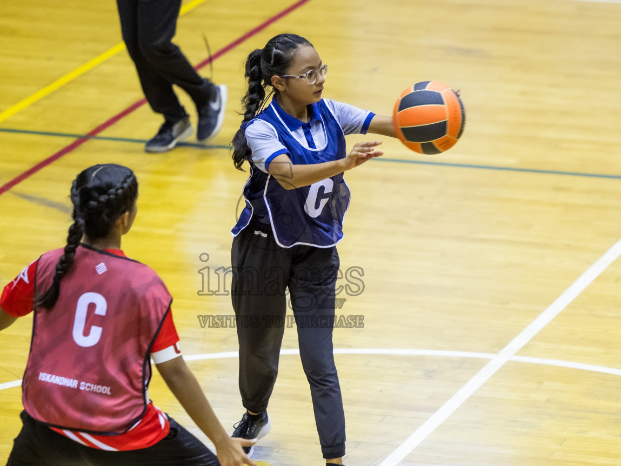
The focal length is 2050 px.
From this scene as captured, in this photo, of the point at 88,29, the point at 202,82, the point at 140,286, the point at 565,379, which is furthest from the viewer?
the point at 88,29

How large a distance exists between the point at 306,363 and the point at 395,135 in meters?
0.92

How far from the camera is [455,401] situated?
30.4 feet

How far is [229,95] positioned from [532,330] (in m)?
6.62

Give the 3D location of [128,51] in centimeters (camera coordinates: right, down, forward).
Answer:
(-125, -125, 1419)

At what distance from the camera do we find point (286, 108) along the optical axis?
24.6 feet

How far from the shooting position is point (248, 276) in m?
7.76

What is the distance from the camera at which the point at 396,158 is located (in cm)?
1466

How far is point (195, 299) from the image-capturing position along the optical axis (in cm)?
1115

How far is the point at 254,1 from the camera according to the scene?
2120cm

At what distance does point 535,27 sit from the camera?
1970cm

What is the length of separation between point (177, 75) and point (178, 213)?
68.5 inches

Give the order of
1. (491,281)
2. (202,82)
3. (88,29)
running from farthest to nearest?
(88,29) → (202,82) → (491,281)

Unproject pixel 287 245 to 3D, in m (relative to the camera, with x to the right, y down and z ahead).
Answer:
(-0.09, 0.05, 7.52)

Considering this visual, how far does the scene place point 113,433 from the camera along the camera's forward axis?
5.74 meters

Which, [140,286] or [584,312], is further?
[584,312]

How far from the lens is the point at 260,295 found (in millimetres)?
7700

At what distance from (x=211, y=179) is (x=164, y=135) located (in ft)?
3.27

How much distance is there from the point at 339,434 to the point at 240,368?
0.64 meters

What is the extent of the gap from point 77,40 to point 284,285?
11.5m

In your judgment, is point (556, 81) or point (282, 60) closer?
point (282, 60)

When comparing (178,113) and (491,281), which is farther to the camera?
(178,113)

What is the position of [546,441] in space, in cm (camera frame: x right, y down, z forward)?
(100, 88, 871)
